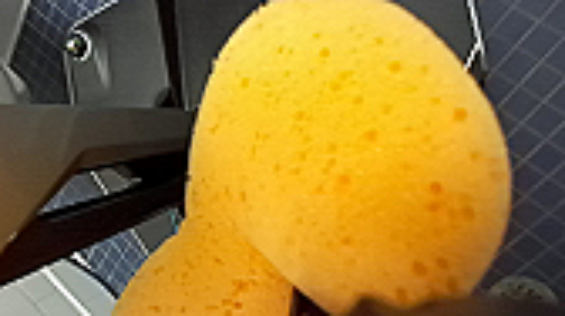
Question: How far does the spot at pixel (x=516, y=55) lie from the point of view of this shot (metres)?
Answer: ~0.556 m

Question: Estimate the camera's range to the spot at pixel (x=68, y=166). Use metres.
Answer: ~0.138 m

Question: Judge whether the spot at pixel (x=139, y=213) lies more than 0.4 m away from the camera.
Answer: no

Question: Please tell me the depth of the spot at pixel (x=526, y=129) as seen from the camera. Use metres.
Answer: ~0.571 m

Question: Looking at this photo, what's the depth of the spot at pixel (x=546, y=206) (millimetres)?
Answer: ~581 mm

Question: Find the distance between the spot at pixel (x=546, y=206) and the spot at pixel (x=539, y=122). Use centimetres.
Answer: ~16.9 cm

